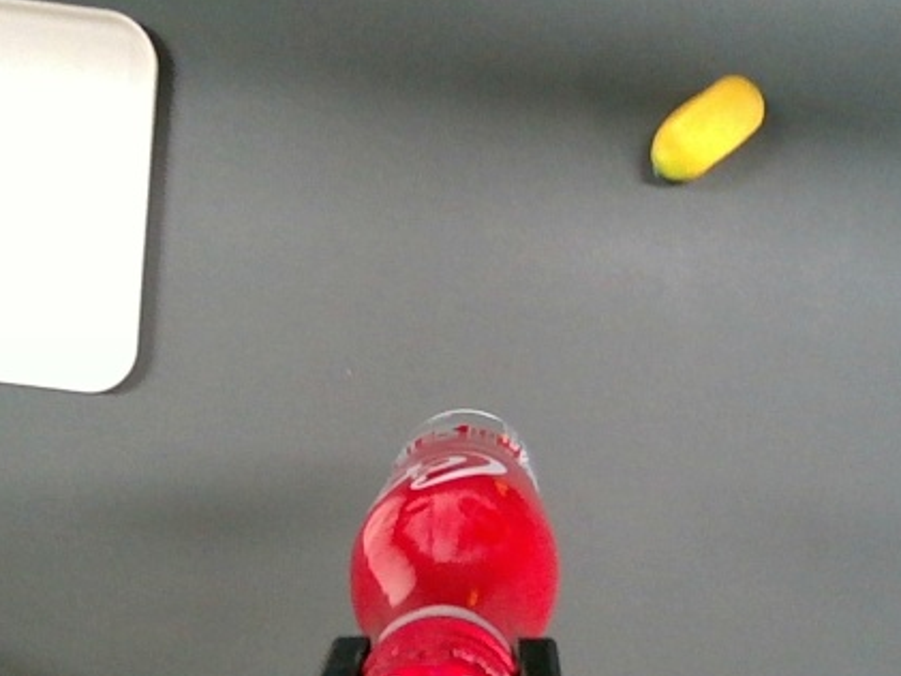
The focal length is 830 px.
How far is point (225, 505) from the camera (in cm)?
62.1
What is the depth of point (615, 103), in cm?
59.7
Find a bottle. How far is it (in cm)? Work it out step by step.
Location: (454, 555)
Opposite edges: (356, 611), (551, 611)
Span in the image = 551 - 356 = 195 px
Physical span ≈ 4.2 cm
Distance from the camera = focal length × physical span / span in the image = 830 × 4.2 / 195 = 17.9 cm
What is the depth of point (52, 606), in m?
0.63
